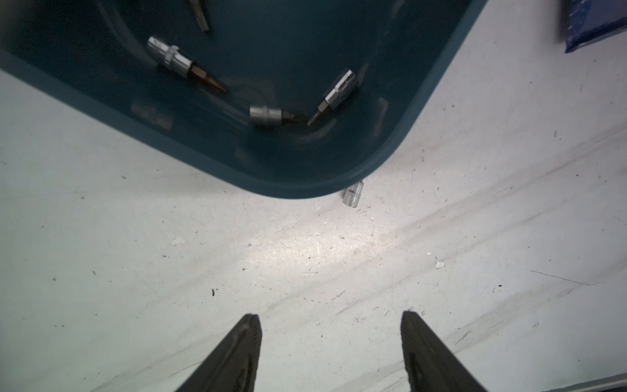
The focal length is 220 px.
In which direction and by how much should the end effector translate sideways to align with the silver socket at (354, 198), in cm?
right 2.5
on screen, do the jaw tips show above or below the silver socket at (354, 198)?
below
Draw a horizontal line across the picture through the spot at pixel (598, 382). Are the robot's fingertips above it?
yes
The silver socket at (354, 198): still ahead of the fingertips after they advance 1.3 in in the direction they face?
yes
